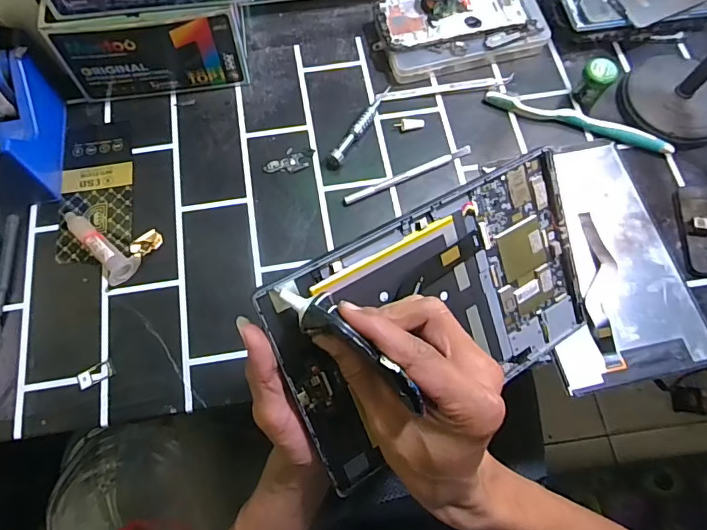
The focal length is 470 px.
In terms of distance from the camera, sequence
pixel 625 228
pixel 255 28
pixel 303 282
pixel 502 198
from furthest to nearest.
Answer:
pixel 255 28 > pixel 625 228 > pixel 502 198 > pixel 303 282

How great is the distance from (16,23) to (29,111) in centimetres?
9.4

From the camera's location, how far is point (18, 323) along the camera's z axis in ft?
1.341

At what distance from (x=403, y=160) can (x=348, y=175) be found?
0.058 metres

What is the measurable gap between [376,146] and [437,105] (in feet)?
0.271

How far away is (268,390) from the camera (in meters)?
0.265

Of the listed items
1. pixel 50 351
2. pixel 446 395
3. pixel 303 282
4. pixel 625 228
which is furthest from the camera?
pixel 625 228

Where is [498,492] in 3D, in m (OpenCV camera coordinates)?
(0.088, 0.139, 0.294)

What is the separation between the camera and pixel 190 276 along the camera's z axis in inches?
16.98

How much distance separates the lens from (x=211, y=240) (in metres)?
0.445

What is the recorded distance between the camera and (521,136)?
1.637 ft

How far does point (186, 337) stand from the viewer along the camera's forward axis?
411 mm

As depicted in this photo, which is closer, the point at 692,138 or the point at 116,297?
the point at 116,297

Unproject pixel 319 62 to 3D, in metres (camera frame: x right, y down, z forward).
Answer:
(-0.039, -0.225, 0.526)

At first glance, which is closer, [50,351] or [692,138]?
[50,351]

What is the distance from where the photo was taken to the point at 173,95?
0.502 meters

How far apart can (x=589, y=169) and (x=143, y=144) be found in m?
0.457

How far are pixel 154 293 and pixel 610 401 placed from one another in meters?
1.164

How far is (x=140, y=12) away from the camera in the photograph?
0.417 metres

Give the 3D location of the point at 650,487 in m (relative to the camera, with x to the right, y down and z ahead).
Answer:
(0.692, 0.521, 1.145)

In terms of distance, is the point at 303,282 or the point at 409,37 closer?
the point at 303,282

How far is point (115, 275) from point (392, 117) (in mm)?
314

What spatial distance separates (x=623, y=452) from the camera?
3.845 feet
